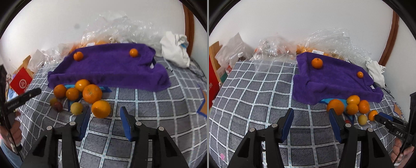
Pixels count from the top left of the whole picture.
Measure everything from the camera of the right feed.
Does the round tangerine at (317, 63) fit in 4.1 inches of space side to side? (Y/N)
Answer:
Y
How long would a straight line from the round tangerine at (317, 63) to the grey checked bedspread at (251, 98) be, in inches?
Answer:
~9.2 inches
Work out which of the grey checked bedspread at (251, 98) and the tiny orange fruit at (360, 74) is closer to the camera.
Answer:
The grey checked bedspread
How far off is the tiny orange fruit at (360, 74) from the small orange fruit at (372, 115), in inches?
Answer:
~8.7 inches
